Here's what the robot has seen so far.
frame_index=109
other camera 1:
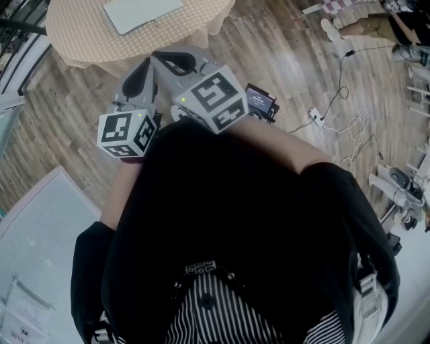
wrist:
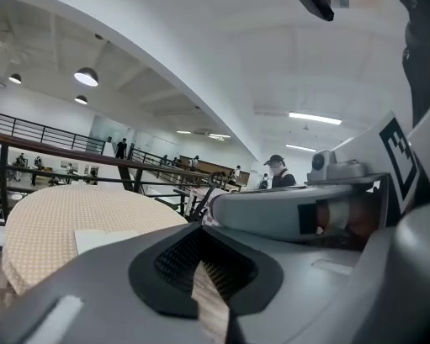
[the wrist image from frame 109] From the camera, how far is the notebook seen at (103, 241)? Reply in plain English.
Estimated at 1.3 feet.

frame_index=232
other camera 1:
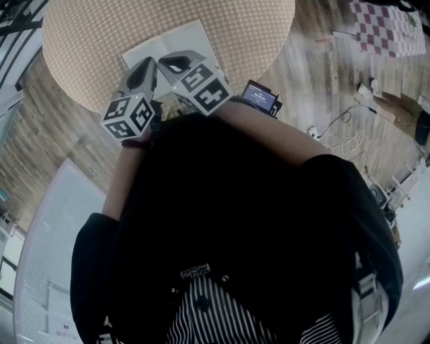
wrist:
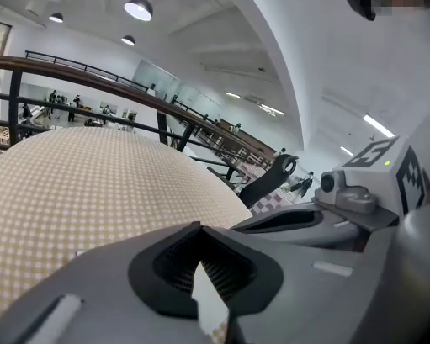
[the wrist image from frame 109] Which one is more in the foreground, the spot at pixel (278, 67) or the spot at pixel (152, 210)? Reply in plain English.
That would be the spot at pixel (152, 210).

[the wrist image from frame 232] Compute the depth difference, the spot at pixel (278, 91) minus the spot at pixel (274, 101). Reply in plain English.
-2.9 feet, approximately.

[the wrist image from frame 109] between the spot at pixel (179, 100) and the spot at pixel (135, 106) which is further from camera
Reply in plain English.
The spot at pixel (135, 106).

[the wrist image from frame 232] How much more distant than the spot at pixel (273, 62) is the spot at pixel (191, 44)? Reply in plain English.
Just about 9.2 feet.

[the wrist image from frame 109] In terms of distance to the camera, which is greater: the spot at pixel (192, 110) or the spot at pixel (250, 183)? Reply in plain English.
The spot at pixel (250, 183) is deeper.

